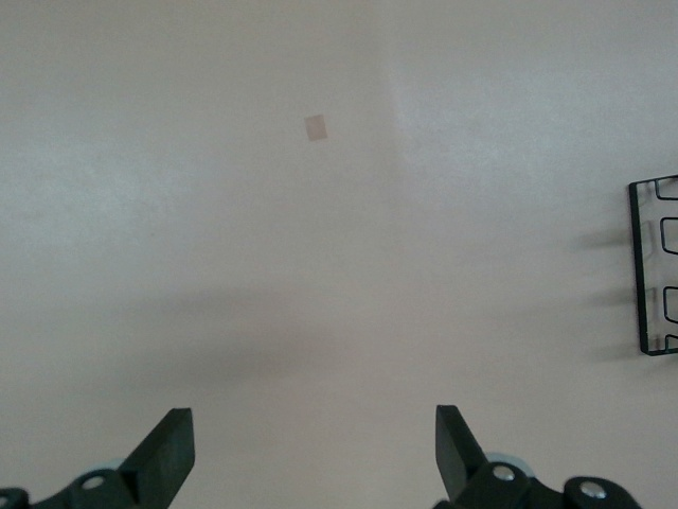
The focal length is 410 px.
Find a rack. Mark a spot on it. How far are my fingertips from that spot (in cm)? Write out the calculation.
Where the fingertips would meet: at (316, 414), depth ≈ 16.4 cm
Rack: at (652, 266), depth ≈ 52.2 cm
Forward = object depth - fingertip depth = 52.2 - 16.4 = 35.8 cm
Right of the fingertips ≈ 40.8 cm
Down from the fingertips ≈ -5.2 cm
Total distance = sqrt(forward^2 + right^2 + down^2) = sqrt(35.8^2 + 40.8^2 + (-5.2)^2) = 54.5 cm
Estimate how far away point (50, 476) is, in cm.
57.8
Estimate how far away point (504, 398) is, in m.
0.548
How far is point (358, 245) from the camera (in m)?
0.529
